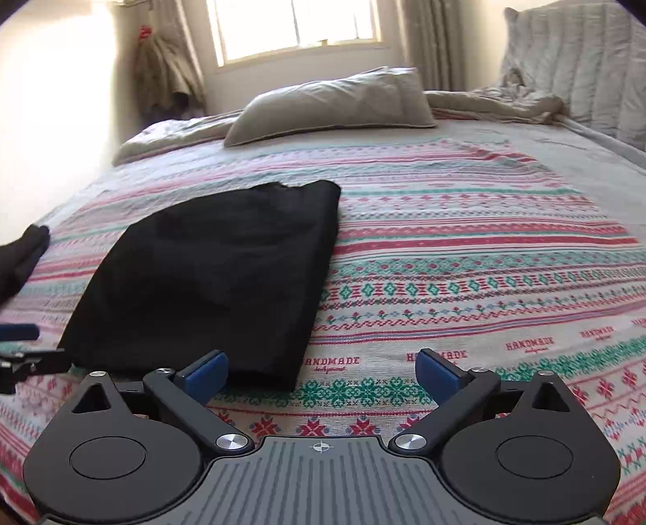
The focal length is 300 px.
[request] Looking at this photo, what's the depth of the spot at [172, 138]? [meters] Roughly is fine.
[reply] 1.14 meters.
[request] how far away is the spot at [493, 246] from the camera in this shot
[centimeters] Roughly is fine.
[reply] 27 centimeters.
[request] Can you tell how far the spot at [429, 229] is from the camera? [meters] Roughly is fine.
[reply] 0.31 meters.
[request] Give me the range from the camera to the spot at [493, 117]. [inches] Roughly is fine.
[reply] 35 inches.
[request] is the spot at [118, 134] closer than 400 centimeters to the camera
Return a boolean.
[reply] True
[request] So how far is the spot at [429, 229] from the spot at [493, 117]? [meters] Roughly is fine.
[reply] 0.92 meters.
